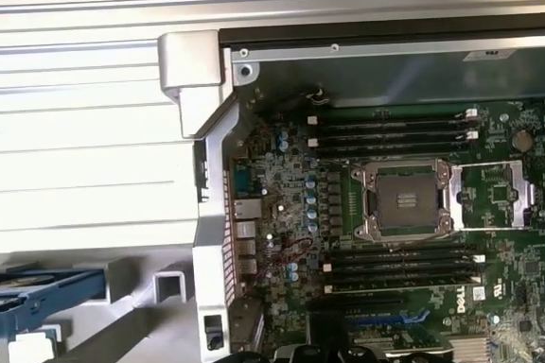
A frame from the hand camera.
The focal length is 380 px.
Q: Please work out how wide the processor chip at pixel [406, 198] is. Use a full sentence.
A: Measured across, the processor chip at pixel [406, 198] comes to 2.3 in.
